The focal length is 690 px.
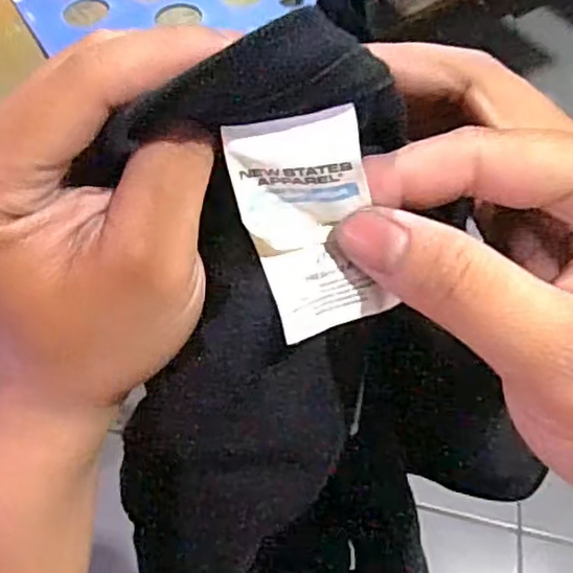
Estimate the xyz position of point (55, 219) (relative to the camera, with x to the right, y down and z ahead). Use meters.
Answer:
(-0.050, -0.015, 0.144)

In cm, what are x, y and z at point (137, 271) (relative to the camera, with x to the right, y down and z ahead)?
(-3.1, -0.3, 14.2)

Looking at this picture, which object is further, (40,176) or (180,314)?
(180,314)

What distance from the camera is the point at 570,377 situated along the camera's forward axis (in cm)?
13.8

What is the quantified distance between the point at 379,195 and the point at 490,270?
0.030 meters

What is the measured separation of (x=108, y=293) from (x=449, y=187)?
7.9cm

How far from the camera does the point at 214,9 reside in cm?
54.7

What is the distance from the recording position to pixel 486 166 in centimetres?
15.6

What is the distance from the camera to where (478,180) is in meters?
0.157

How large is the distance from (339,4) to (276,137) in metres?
0.468

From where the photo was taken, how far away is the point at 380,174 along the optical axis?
0.157 metres

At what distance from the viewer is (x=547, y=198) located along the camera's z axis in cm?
15.5

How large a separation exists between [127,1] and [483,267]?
1.660 ft

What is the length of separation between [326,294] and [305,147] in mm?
35

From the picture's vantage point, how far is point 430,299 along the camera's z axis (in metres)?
0.150

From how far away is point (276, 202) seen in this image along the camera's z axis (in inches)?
6.22

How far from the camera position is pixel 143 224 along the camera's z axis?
0.468 ft

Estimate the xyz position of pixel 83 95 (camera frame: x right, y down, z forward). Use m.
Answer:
(-0.041, -0.038, 0.131)
